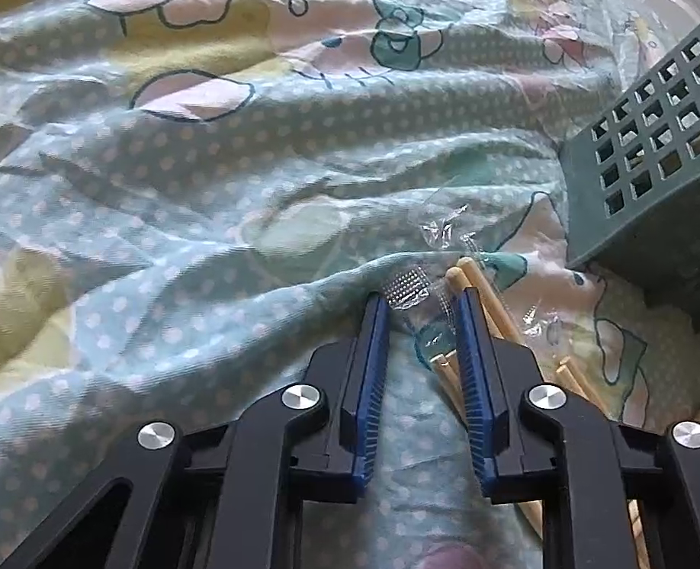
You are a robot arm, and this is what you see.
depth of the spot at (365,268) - 11.9 centimetres
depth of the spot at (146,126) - 10.8 centimetres
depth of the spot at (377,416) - 9.4 centimetres
